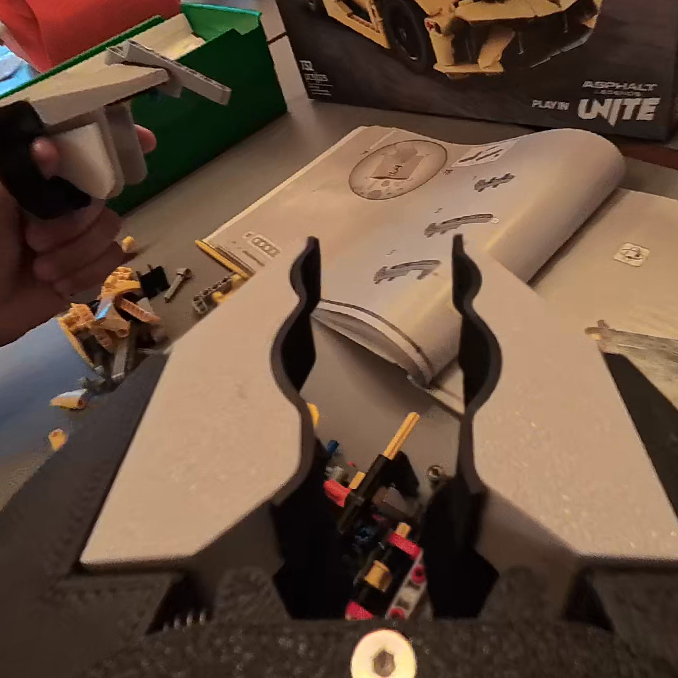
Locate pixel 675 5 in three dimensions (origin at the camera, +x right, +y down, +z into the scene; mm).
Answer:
(196, -194, 276)

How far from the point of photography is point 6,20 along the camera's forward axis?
878mm

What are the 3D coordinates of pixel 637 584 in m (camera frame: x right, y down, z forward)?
(0.034, 0.027, 0.059)

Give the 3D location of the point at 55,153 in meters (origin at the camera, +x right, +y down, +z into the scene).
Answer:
(-0.142, -0.096, 0.284)

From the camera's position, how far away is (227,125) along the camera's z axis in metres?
0.555

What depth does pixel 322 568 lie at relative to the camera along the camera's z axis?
0.209 metres

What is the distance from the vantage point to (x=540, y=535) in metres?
0.065

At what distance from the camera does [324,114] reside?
0.551 meters

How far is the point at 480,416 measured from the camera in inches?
3.16

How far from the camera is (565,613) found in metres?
0.067

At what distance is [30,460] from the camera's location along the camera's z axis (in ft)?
1.171

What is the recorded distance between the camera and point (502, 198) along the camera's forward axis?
11.93 inches
